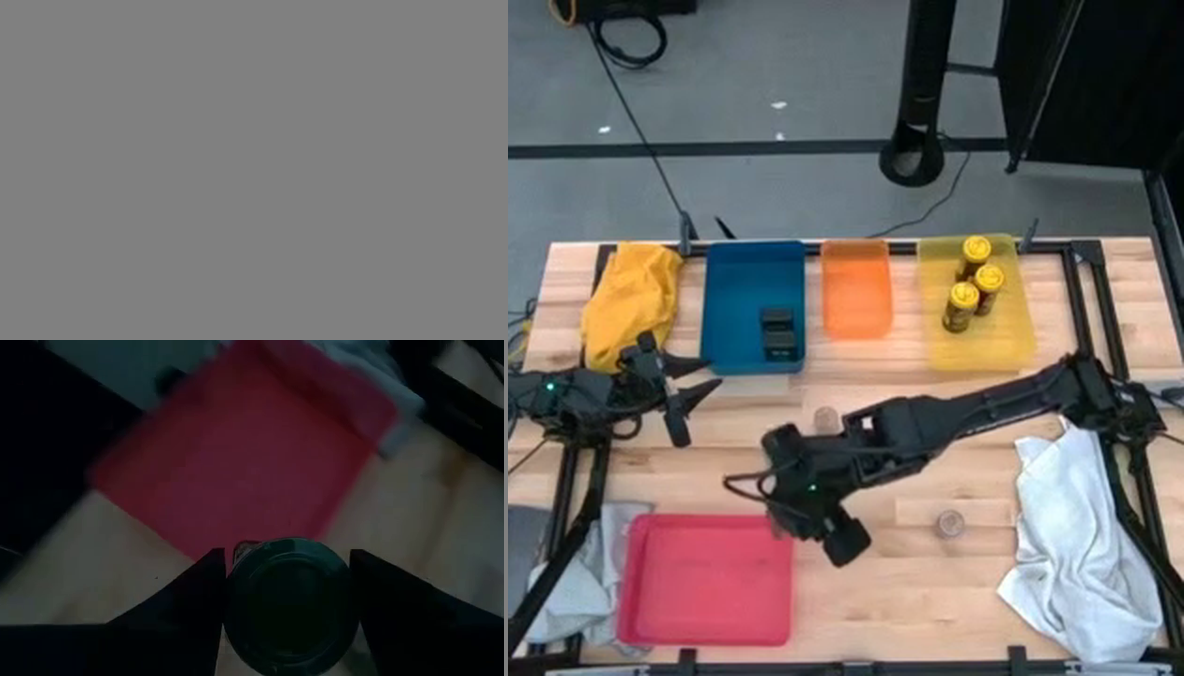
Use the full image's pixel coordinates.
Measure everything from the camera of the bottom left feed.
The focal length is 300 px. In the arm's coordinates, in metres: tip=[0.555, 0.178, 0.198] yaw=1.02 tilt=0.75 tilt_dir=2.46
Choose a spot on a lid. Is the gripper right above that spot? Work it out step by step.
Lid: at (286, 585)
Spot straight below the gripper: (293, 561)
Error right in the picture ≈ -0.005 m
Error up in the picture ≈ -0.010 m
Picture right, in the arm's axes = (cos(yaw), sin(yaw)) = (cos(1.02), sin(1.02)) = (0.523, 0.852)
Picture up, in the arm's axes = (-sin(yaw), cos(yaw)) = (-0.852, 0.523)
Move = error right * picture right + error up * picture up = -0.005 * (0.523, 0.852) + (-0.010) * (-0.852, 0.523) = (0.006, -0.009) m
New position = tip + move = (0.555, 0.178) + (0.006, -0.009) = (0.561, 0.169) m
Length of the move = sqrt(0.006^2 + (-0.009)^2) = 0.011 m
Lined up (within 0.02 m)? 0.011 < 0.02, so yes
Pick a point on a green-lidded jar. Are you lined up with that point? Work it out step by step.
Green-lidded jar: at (286, 606)
Spot straight below the gripper: (293, 561)
Error right in the picture ≈ -0.005 m
Error up in the picture ≈ -0.017 m
Picture right, in the arm's axes = (cos(yaw), sin(yaw)) = (cos(1.02), sin(1.02)) = (0.523, 0.852)
Picture up, in the arm's axes = (-sin(yaw), cos(yaw)) = (-0.852, 0.523)
Move = error right * picture right + error up * picture up = -0.005 * (0.523, 0.852) + (-0.017) * (-0.852, 0.523) = (0.012, -0.013) m
New position = tip + move = (0.555, 0.178) + (0.012, -0.013) = (0.567, 0.165) m
Length of the move = sqrt(0.012^2 + (-0.013)^2) = 0.018 m
Lined up (within 0.02 m)? 0.018 < 0.02, so yes
